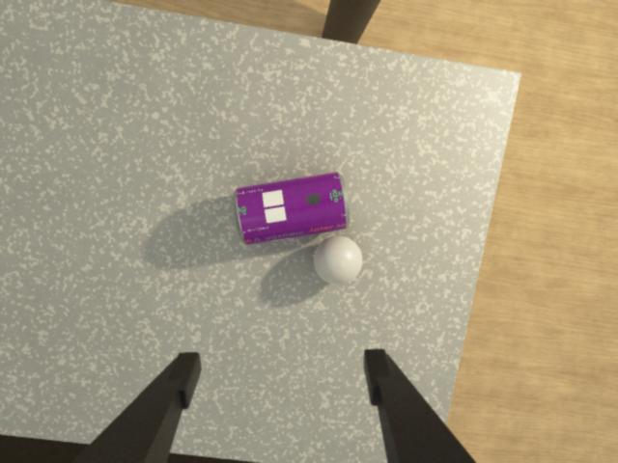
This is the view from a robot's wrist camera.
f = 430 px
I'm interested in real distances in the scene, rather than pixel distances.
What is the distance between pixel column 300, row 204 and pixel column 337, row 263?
0.078 m.
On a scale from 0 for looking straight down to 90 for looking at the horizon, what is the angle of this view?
9 degrees.
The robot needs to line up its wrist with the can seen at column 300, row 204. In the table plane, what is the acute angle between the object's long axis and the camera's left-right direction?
9 degrees.
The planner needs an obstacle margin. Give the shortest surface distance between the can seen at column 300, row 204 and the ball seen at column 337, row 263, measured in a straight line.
0.008 m.
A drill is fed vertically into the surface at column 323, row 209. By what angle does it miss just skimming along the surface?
84 degrees.
